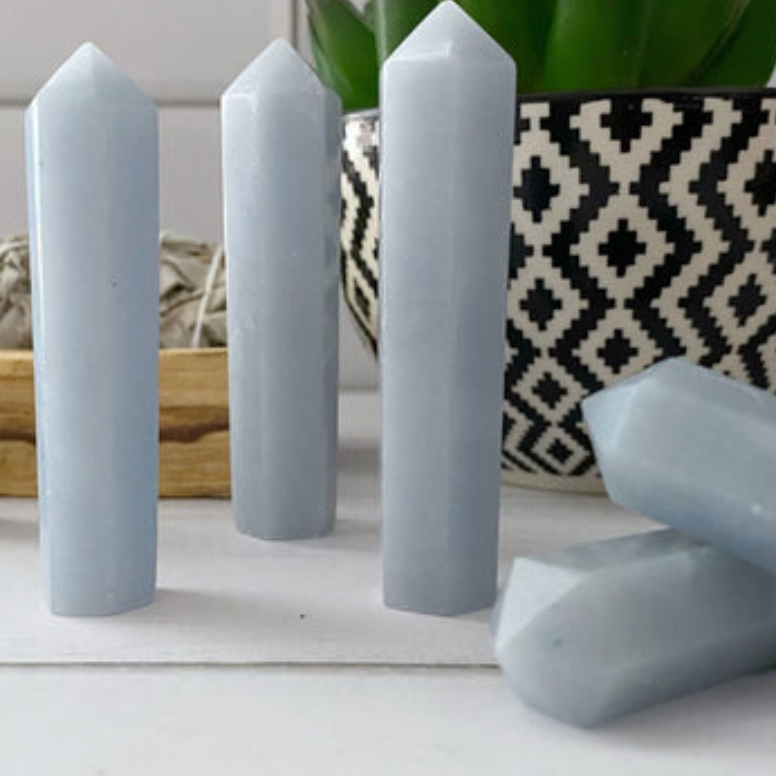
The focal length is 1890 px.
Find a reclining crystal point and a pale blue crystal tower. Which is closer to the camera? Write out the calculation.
Reclining crystal point: at (651, 624), depth: about 28.3 cm
Pale blue crystal tower: at (442, 310), depth: about 32.4 cm
Comparison: 28.3 < 32.4
Answer: reclining crystal point
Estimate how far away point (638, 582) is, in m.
0.283
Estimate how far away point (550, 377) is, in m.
0.394
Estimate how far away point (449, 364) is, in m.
0.324
